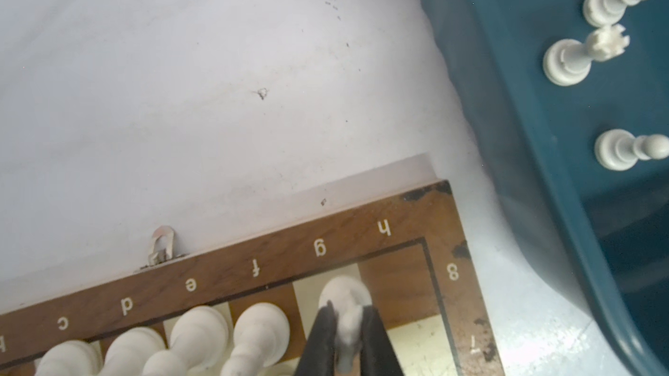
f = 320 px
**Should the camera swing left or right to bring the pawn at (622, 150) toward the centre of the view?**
Right.

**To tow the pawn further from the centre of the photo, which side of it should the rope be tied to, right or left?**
Right.

